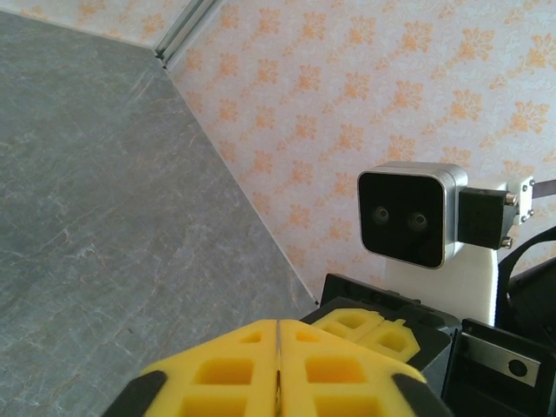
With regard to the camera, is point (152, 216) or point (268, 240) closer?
point (152, 216)

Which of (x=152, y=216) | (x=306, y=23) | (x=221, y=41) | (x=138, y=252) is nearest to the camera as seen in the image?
(x=138, y=252)

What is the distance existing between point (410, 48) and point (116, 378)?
63.8 centimetres

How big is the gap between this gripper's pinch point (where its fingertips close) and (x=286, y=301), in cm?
53.2

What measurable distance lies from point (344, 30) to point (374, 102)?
14.1 cm

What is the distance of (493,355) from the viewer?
13.6cm

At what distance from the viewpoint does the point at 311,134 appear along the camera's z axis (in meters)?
0.69

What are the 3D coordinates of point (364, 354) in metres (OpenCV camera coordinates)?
(0.019, 0.030, 0.071)

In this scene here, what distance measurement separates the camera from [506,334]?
0.14 m

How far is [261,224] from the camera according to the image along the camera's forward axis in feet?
2.23

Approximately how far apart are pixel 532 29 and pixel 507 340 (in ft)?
1.88

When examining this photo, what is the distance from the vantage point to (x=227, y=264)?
1.791 ft

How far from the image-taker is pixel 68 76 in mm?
503

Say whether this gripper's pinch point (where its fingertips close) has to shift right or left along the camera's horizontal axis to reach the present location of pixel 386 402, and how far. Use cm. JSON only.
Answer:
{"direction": "right", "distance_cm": 1.7}

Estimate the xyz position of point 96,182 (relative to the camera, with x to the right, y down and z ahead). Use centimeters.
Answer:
(-23.1, -3.6, 44.4)

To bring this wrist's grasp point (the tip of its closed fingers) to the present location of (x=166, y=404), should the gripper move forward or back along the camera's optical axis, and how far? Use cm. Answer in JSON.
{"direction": "back", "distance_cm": 3.9}

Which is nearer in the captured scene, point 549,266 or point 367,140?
point 549,266

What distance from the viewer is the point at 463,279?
0.15 m

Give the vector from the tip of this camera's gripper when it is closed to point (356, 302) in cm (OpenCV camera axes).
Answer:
(3.7, 0.9, 6.4)

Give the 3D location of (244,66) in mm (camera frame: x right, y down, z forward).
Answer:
(-62, -303, 721)

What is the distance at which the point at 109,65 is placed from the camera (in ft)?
1.93

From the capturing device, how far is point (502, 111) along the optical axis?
0.54 m

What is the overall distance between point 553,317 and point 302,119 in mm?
578

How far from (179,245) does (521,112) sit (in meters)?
0.57

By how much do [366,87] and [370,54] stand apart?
0.06 m

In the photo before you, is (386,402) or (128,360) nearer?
(386,402)

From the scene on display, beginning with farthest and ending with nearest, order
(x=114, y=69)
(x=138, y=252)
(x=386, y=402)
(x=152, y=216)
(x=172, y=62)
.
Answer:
(x=172, y=62) > (x=114, y=69) > (x=152, y=216) > (x=138, y=252) > (x=386, y=402)
